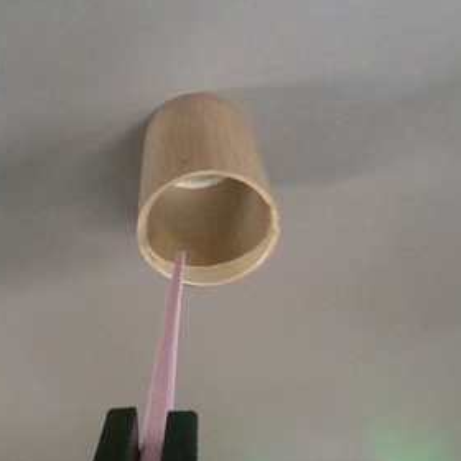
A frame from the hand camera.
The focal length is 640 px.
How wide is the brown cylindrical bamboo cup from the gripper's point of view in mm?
76 millimetres

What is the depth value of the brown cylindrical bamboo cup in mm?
460 millimetres

